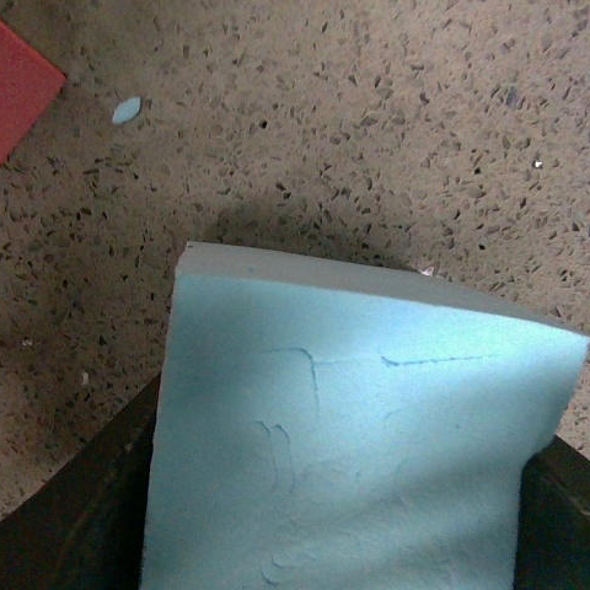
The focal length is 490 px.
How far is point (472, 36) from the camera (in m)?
0.119
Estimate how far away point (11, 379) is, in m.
0.123
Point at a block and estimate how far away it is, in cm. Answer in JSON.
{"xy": [354, 412], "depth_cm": 6.9}
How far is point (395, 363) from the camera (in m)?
0.068
